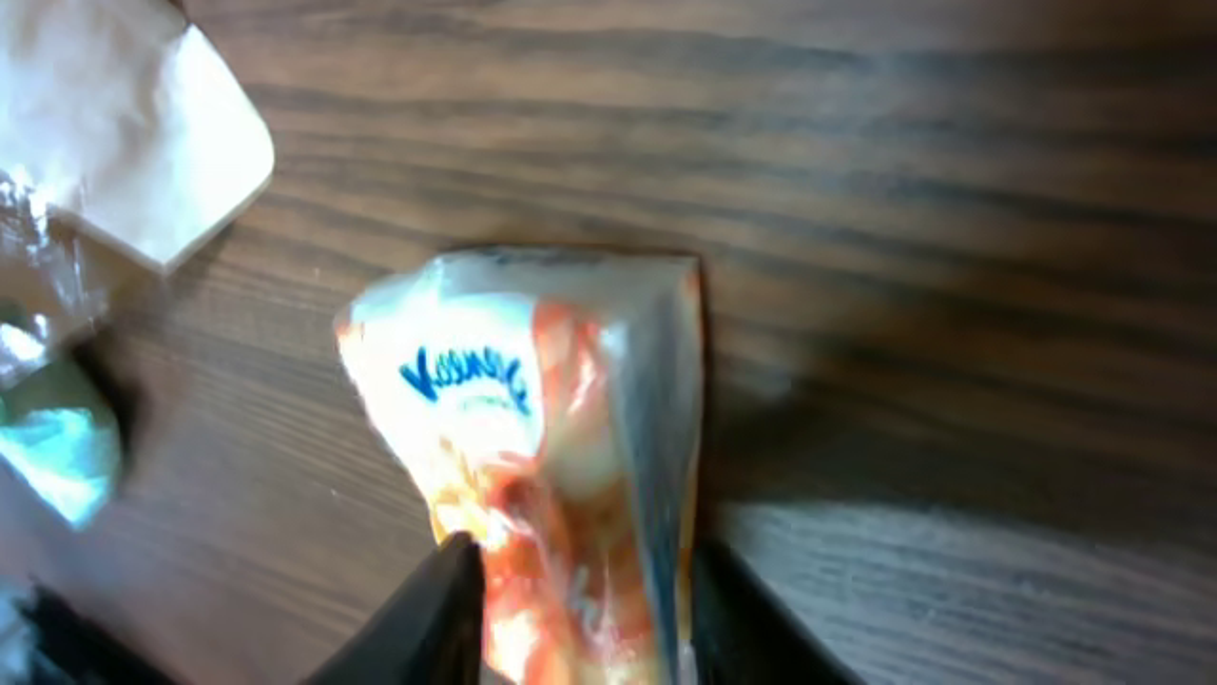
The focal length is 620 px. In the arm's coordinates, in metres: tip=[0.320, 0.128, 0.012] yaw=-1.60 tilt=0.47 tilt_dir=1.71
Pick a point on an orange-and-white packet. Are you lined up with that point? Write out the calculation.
Orange-and-white packet: pixel (552, 457)
Spot straight below the gripper: (602, 566)
Error right in the picture ≈ -0.003 m
Error up in the picture ≈ 0.025 m
Picture right, in the arm's axes = (cos(yaw), sin(yaw)) = (cos(-1.60), sin(-1.60)) = (-0.029, -1.000)
Picture up, in the arm's axes = (-sin(yaw), cos(yaw)) = (1.000, -0.029)
Move = error right × picture right + error up × picture up = -0.003 × (-0.029, -1.000) + 0.025 × (1.000, -0.029) = (0.025, 0.002) m
Goal = tip + move = (0.320, 0.128) + (0.025, 0.002) = (0.345, 0.130) m
Length of the move = √(0.025² + 0.002²) = 0.025 m
Lined up (within 0.02 m)? 0.025 ≥ 0.02, so no
